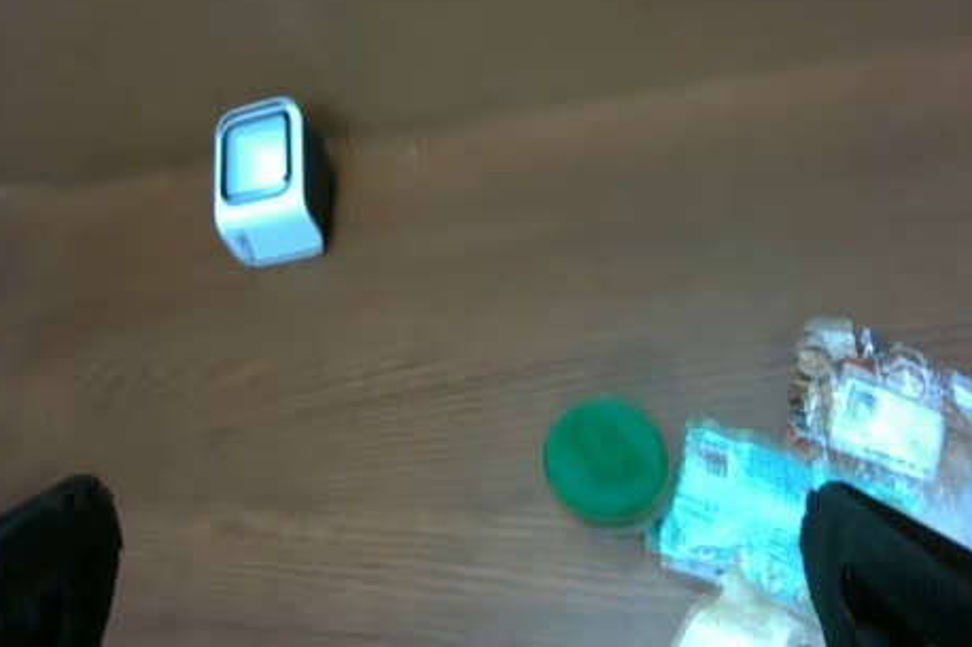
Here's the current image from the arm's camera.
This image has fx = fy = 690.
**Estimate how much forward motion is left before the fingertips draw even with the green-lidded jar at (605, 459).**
It's 8.6 inches.

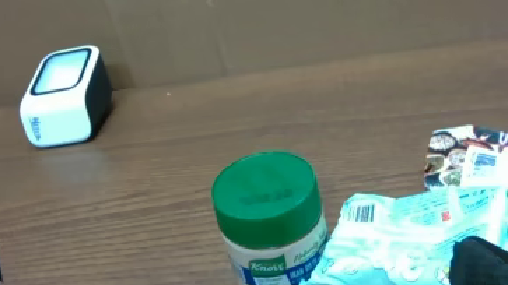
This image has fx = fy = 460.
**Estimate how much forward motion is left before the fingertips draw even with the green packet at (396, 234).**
It's 5.1 inches.

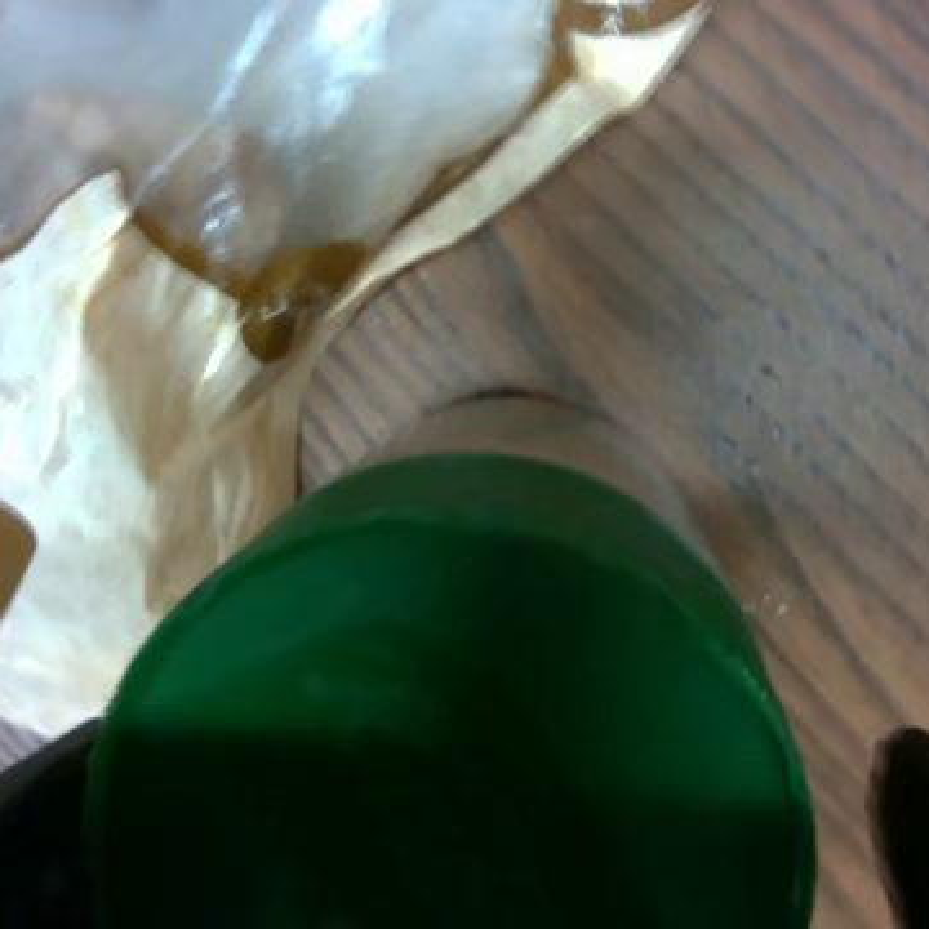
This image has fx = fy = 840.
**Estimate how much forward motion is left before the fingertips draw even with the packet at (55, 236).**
It's 1.7 inches.

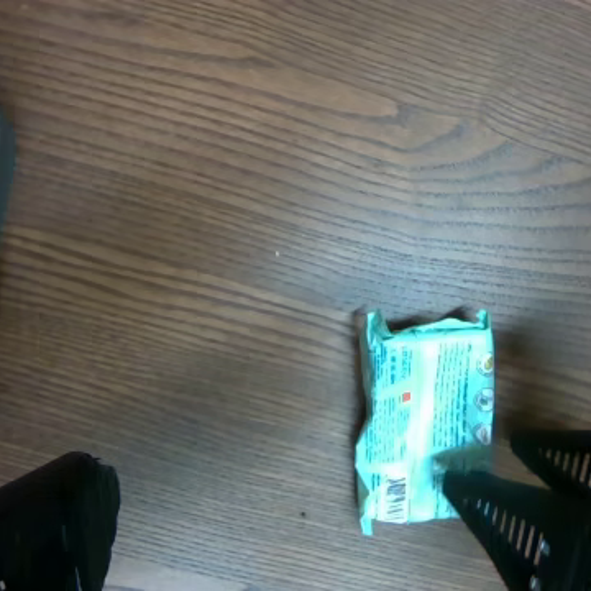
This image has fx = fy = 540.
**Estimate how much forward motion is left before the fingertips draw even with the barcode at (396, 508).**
It's 5.5 inches.

